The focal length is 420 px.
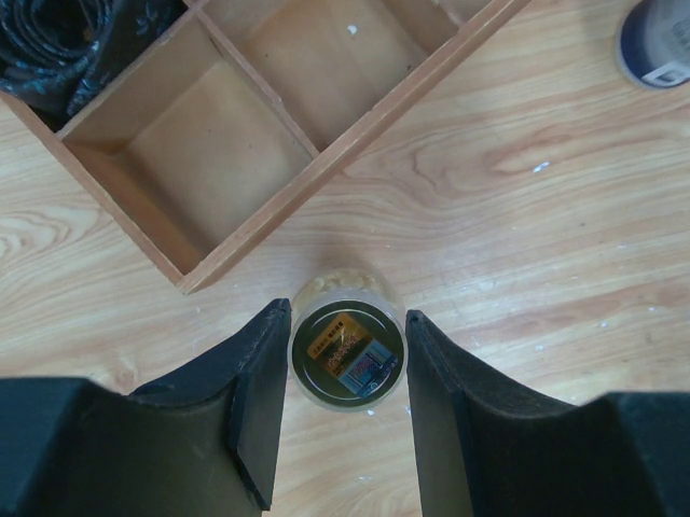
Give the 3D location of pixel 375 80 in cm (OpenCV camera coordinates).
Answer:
(1.3, -9.8, 22.6)

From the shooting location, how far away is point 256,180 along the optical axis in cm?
22.9

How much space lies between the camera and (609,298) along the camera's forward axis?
24.1cm

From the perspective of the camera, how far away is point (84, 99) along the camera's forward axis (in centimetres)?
17.6

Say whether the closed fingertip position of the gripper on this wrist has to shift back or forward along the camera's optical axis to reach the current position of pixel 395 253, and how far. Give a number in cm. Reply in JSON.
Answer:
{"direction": "forward", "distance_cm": 8.8}

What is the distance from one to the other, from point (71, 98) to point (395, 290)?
0.18 metres

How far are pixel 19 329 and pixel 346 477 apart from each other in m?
0.20

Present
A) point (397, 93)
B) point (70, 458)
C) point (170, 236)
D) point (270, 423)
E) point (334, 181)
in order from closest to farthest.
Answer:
point (70, 458) → point (270, 423) → point (397, 93) → point (170, 236) → point (334, 181)

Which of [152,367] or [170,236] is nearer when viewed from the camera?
[170,236]

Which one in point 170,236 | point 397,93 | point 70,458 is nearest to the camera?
point 70,458

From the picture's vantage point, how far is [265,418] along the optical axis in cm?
10.4

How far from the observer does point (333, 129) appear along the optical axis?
8.98 inches

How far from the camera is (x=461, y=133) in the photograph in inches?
9.17

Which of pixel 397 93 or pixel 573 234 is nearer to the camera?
pixel 397 93

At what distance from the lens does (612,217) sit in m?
0.24

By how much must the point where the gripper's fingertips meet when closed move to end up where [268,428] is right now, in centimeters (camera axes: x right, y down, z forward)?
(-2.1, 2.4, -4.1)

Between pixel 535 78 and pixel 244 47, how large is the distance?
0.16 metres

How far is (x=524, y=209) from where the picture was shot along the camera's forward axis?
9.31 inches

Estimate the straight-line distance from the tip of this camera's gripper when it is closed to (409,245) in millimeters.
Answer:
98

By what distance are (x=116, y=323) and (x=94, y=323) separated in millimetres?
13

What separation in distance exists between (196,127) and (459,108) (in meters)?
0.14

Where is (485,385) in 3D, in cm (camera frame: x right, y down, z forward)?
(2.6, 2.4, 8.1)

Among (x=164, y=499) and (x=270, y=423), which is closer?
(x=164, y=499)

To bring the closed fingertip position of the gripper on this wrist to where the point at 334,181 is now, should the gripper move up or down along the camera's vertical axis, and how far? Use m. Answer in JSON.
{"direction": "up", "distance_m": 0.063}

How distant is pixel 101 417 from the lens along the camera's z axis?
41 mm

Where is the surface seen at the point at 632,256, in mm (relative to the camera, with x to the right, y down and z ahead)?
(161, -3, 239)

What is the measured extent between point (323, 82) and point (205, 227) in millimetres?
102
